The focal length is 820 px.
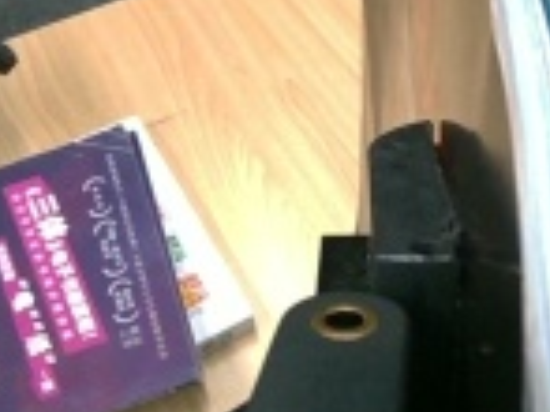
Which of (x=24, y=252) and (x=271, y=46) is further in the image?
(x=271, y=46)

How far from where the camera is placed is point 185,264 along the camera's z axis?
0.506 metres

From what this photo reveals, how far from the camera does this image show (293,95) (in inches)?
23.81

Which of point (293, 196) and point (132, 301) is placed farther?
point (293, 196)

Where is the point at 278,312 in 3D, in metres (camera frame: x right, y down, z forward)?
(0.004, 0.063, 0.499)

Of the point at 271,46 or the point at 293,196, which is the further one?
the point at 271,46

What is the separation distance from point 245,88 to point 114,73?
0.340ft

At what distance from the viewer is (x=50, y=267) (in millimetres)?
497

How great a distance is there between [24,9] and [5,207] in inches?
49.21

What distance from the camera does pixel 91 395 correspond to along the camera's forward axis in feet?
1.464

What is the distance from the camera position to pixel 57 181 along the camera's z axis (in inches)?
20.91

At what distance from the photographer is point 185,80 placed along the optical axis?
0.625 meters

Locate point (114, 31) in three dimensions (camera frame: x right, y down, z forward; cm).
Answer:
(-12.8, -14.1, 66.8)

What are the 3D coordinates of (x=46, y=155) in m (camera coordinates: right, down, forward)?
(-0.144, -0.034, 0.543)

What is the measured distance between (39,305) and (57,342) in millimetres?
28

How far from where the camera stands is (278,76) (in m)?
0.619

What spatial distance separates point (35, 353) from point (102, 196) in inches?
4.13

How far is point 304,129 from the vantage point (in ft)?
1.915

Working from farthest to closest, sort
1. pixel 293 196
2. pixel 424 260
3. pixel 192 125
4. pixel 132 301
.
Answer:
1. pixel 192 125
2. pixel 293 196
3. pixel 132 301
4. pixel 424 260

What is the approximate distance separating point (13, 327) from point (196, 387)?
0.106 m

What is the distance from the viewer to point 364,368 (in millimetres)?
66

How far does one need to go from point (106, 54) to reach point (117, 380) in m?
0.296

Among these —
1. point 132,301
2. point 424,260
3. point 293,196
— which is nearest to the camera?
point 424,260
